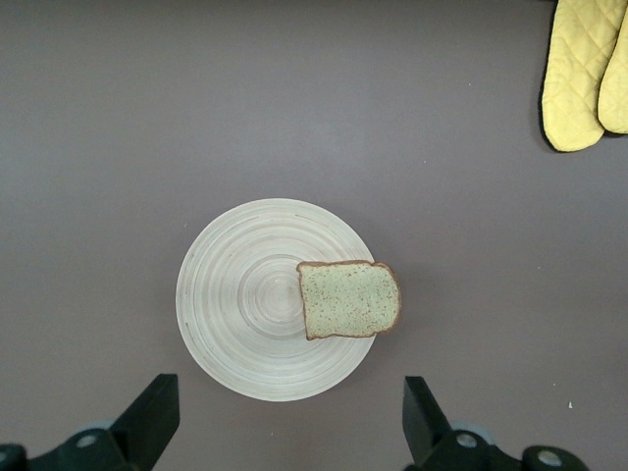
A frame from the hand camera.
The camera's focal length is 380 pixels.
To place the bread at the plate seen at <238, 294>, which direction across the image would it travel, left or right?
left
Would the gripper's fingertips stop short of the plate seen at <238, 294> on a forward move of 900 millimetres? Reply YES or NO.
NO
